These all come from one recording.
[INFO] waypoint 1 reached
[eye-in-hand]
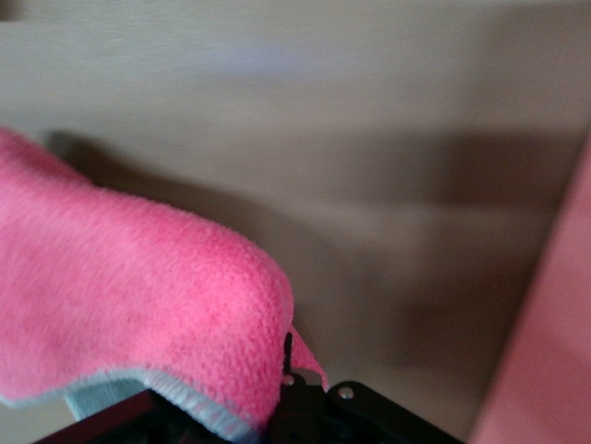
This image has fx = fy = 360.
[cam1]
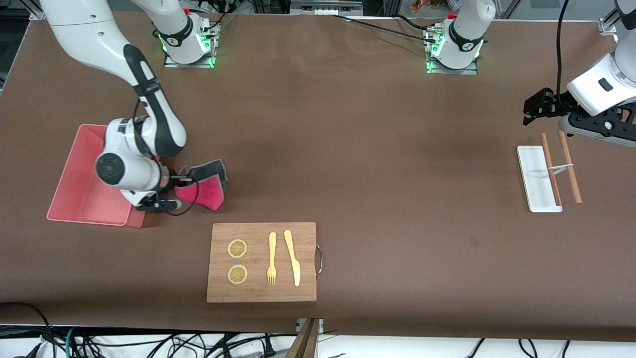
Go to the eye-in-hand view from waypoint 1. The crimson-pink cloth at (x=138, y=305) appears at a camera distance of 12.9 cm.
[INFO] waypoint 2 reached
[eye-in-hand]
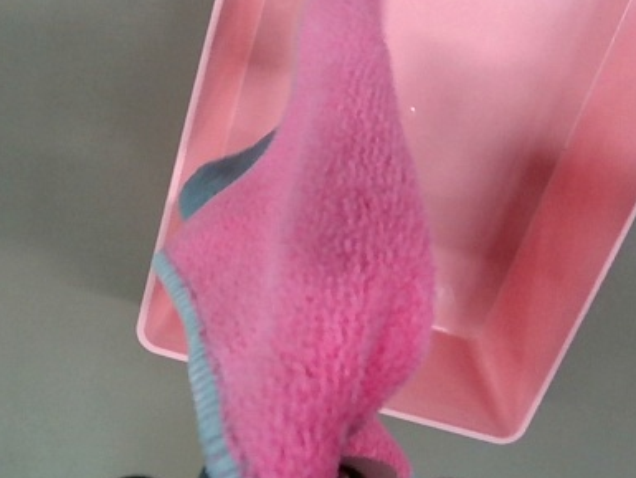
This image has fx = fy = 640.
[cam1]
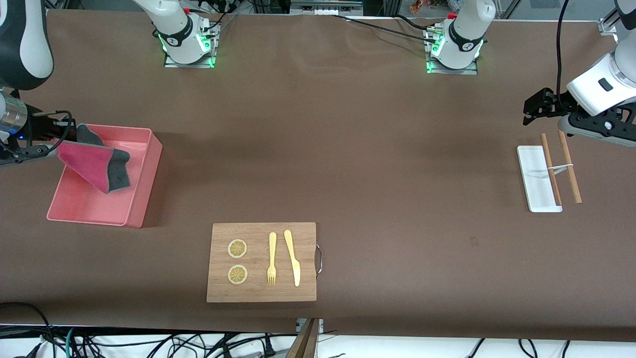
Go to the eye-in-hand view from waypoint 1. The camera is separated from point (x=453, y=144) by 14.6 cm.
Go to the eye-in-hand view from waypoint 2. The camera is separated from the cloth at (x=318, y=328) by 13.5 cm.
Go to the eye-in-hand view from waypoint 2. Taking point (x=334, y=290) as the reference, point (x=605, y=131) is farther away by 23.8 cm.
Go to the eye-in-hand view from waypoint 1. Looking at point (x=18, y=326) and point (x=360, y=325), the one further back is point (x=360, y=325).
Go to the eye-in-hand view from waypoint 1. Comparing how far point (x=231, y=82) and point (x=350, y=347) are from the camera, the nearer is point (x=231, y=82).
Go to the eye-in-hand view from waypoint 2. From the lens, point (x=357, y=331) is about 13.7 cm away.
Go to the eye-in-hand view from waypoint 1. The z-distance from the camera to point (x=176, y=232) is 13.6 cm.
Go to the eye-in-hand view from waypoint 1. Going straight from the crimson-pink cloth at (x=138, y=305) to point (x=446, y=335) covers 14.2 cm.
